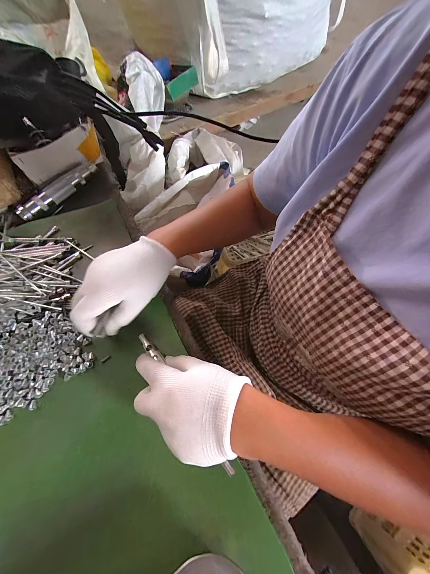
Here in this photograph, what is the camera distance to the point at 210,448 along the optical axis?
18.4cm

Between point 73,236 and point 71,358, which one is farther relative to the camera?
point 73,236

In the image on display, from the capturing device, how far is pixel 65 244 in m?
0.325

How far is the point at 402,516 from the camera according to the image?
7.50 inches

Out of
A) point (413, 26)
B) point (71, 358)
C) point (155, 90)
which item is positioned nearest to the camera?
point (413, 26)

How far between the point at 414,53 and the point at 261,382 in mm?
396

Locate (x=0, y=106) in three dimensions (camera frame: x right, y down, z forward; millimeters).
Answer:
(-292, -245, 295)

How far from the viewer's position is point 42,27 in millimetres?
545

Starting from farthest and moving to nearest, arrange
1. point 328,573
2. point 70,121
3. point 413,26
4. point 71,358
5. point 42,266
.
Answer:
point 328,573
point 70,121
point 42,266
point 71,358
point 413,26

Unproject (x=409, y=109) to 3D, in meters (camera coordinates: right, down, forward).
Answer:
(0.134, -0.122, 0.149)

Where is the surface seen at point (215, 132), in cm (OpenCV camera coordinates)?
(0.2, -79.9, 112.0)

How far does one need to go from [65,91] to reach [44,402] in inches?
16.58

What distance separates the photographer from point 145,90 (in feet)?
2.612

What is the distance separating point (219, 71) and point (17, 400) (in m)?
1.247

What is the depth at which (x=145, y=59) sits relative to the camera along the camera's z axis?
0.782 m

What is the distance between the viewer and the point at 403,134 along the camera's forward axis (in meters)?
0.156

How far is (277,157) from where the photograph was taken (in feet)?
0.896

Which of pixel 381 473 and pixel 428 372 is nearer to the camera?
pixel 428 372

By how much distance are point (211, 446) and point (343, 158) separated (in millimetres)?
272

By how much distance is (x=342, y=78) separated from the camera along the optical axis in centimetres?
18.2

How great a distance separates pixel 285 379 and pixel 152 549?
0.820 feet

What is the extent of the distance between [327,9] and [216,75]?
65.6 centimetres

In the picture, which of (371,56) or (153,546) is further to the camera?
(153,546)
